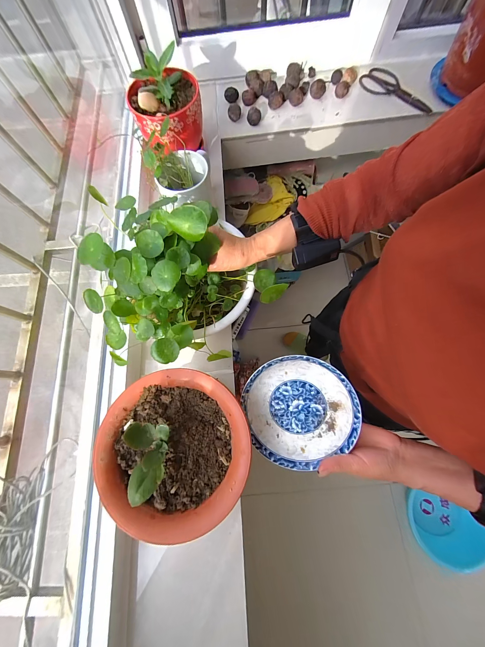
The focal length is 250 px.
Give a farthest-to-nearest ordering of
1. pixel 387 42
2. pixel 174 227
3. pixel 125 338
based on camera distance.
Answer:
pixel 387 42 → pixel 125 338 → pixel 174 227

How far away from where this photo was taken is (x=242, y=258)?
0.376 meters

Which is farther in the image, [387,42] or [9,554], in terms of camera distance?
[387,42]

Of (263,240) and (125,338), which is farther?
(125,338)

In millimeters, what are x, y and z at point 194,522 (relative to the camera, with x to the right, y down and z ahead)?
(-56, 232, 288)

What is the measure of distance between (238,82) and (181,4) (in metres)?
0.273

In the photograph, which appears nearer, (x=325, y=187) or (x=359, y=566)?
(x=325, y=187)

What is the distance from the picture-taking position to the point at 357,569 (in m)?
1.291

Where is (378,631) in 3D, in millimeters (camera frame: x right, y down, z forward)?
(612, 1387, 1135)

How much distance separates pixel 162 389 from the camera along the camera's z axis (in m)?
0.335

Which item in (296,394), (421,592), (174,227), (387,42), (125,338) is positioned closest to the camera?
(174,227)

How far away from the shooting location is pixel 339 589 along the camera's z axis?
4.066 feet

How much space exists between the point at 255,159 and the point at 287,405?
2.157ft

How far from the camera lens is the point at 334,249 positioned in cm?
36.4

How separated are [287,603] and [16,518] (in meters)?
1.414

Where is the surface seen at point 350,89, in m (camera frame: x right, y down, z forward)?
(0.274, -0.596, 0.624)

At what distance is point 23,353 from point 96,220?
365mm

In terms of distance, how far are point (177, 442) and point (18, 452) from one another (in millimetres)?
423

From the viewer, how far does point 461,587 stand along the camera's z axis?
1.128m

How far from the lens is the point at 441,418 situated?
0.743 ft

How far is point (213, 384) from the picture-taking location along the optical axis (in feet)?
1.067

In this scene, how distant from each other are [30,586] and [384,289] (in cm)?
73.4

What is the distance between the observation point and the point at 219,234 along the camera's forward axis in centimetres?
36.3
